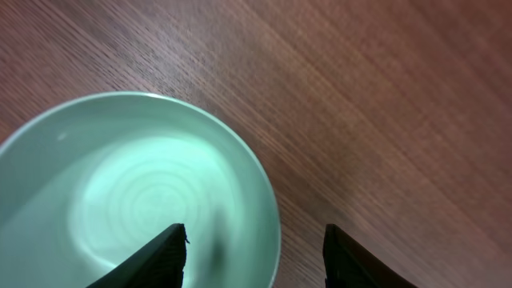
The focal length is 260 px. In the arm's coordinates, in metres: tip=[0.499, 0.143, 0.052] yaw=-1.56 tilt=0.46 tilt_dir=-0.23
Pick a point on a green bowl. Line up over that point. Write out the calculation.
Green bowl: pixel (125, 164)
Spot straight below the gripper: (245, 208)
Gap right in the image ≈ -0.068 m
Gap up in the image ≈ 0.022 m
Image right, in the arm's axes = (cos(yaw), sin(yaw)) = (cos(-1.56), sin(-1.56)) = (0.011, -1.000)
Image up, in the arm's axes = (-sin(yaw), cos(yaw)) = (1.000, 0.011)
Move = gap right × image right + gap up × image up = -0.068 × (0.011, -1.000) + 0.022 × (1.000, 0.011) = (0.021, 0.068) m
Target = tip + move = (0.499, 0.143) + (0.021, 0.068) = (0.520, 0.211) m
Length of the move = √(0.021² + 0.068²) = 0.071 m
Lined up already (within 0.02 m)? 0.071 ≥ 0.02, so no
